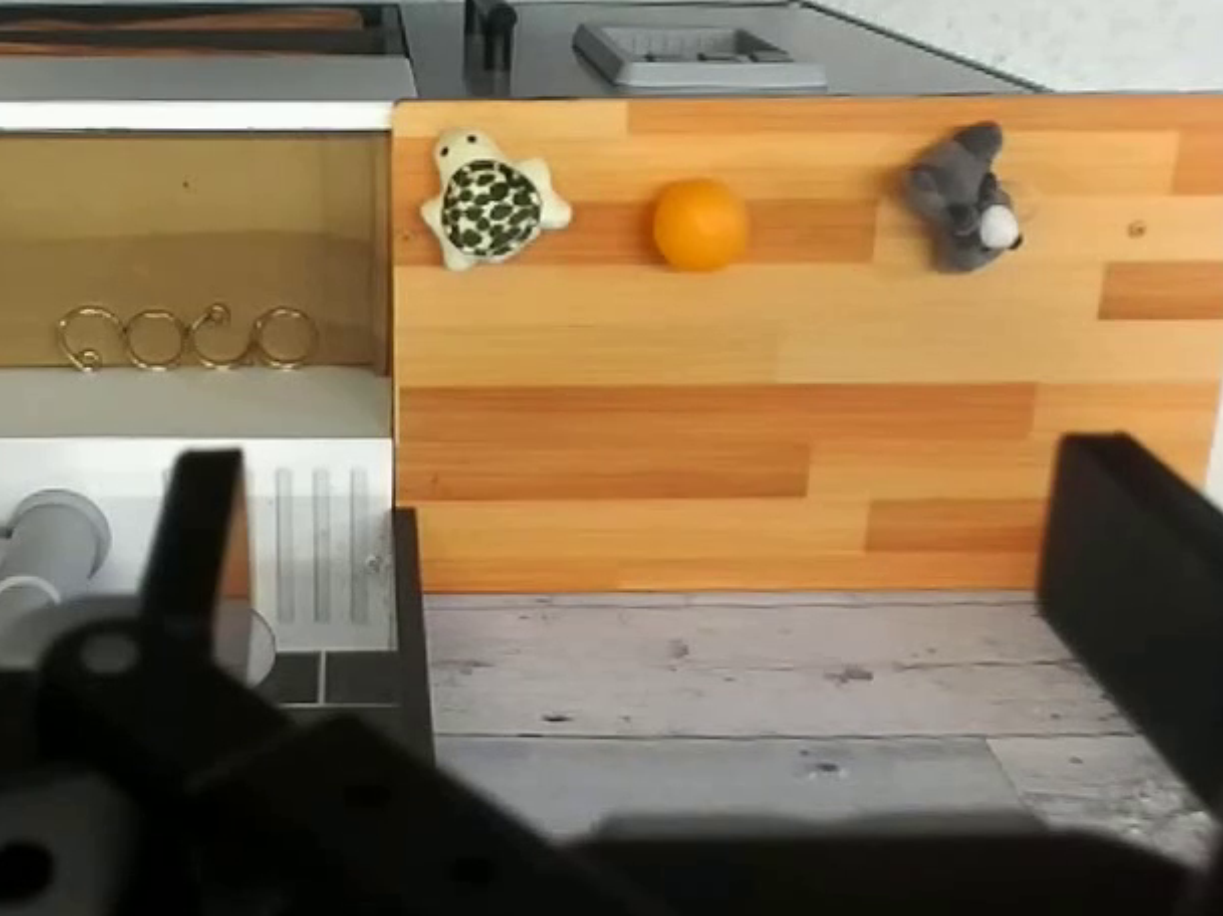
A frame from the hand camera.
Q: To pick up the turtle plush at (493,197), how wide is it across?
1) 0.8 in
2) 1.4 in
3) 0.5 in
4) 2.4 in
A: 4) 2.4 in
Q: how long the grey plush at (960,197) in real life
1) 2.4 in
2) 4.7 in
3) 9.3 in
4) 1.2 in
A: 1) 2.4 in
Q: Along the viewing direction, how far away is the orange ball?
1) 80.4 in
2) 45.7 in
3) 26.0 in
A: 3) 26.0 in
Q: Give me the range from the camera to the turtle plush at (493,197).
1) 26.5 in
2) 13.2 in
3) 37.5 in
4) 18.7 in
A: 1) 26.5 in
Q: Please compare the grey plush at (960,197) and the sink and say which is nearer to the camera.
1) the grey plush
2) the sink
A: 1) the grey plush
